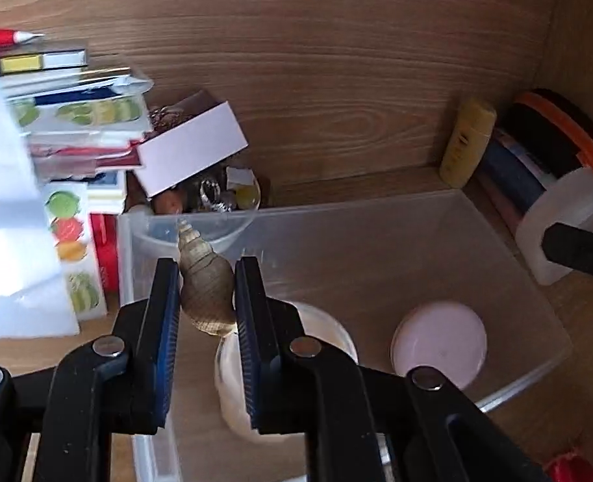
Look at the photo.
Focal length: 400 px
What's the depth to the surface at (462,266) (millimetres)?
304 millimetres
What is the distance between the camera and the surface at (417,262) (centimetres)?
33.8 centimetres
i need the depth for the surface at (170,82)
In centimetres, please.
26.4 centimetres
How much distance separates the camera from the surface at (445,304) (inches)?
9.2 inches
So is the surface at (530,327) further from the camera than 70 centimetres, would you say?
No
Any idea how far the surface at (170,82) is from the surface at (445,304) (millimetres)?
244 millimetres
